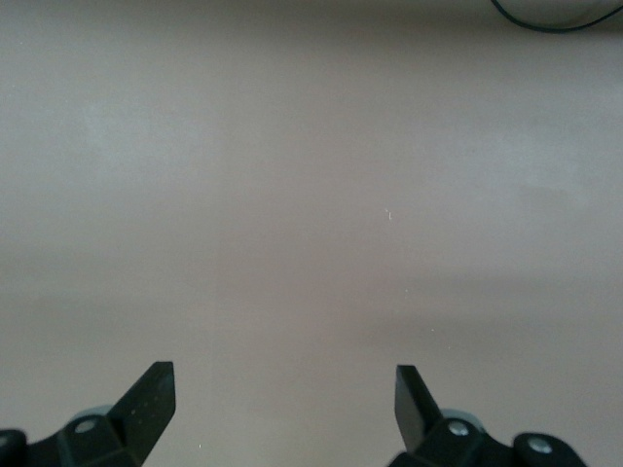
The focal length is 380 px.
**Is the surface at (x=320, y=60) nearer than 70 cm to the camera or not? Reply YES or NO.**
YES

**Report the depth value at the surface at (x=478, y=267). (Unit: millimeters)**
The surface at (x=478, y=267) sits about 599 mm away.

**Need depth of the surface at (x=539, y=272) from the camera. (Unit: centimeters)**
It's 60.3 cm away.

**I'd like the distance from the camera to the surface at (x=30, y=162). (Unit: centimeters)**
56.1 cm, roughly.

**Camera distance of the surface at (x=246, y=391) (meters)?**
About 0.613 m from the camera.

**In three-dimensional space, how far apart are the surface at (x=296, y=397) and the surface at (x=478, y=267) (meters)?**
0.363 m or so.

